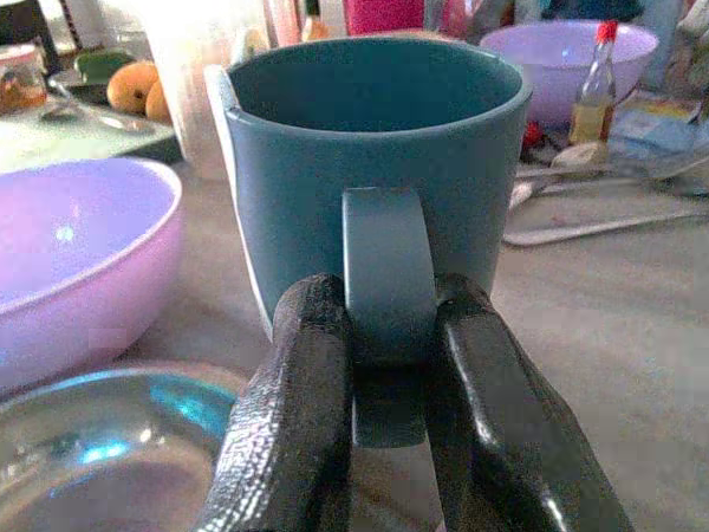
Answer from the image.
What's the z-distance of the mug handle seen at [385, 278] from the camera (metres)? 0.075 metres
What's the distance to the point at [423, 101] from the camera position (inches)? 6.1 inches
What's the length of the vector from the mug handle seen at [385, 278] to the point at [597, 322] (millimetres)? 151 millimetres
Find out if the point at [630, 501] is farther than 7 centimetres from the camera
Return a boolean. true
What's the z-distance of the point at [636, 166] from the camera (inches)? 11.9 inches
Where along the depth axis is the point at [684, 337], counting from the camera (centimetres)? 18.1 centimetres
